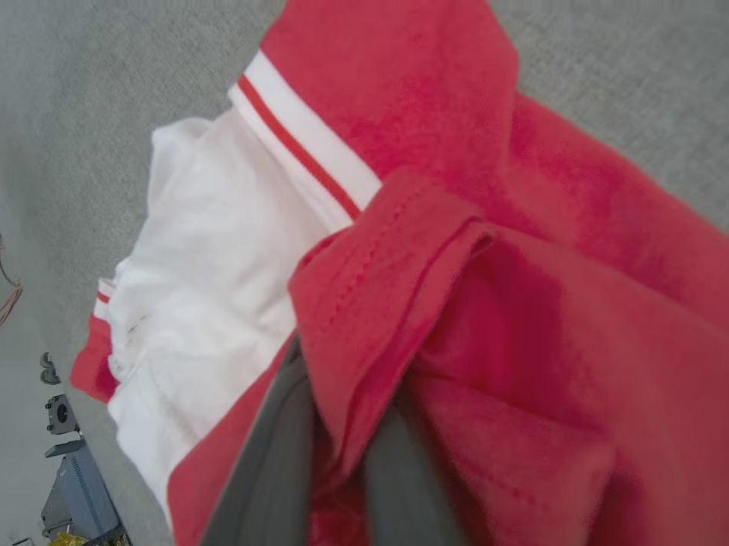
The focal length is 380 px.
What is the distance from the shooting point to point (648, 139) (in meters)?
0.09

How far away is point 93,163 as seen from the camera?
0.16m

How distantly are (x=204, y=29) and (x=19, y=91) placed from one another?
148 mm

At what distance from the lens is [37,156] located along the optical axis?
179mm

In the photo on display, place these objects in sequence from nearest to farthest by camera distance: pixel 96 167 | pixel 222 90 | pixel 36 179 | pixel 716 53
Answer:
pixel 716 53 < pixel 222 90 < pixel 96 167 < pixel 36 179

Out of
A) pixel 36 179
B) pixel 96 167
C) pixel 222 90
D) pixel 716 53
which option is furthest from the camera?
pixel 36 179

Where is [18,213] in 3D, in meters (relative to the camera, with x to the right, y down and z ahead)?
(-0.197, -0.034, 0.188)

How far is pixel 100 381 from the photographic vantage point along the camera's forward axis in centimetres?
13.9

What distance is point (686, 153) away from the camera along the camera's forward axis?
8.2cm

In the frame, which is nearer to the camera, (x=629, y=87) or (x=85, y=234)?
(x=629, y=87)

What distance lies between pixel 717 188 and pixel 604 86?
3.1 centimetres

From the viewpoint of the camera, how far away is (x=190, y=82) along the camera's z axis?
14.1 cm

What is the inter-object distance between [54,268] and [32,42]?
13.4 cm

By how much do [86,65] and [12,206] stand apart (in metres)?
0.10

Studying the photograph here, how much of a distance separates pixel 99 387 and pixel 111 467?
0.162 ft

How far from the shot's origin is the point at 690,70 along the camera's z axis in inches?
3.24

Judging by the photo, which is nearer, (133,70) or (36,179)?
(133,70)

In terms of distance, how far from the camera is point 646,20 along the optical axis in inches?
3.37

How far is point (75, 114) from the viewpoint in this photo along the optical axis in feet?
0.55

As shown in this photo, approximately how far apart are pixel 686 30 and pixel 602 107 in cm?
2.2

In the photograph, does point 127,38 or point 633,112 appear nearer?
point 633,112

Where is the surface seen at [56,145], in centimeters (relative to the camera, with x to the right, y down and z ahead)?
(-15.8, -6.6, 17.2)

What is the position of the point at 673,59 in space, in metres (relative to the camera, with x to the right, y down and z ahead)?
(0.066, -0.046, 0.084)
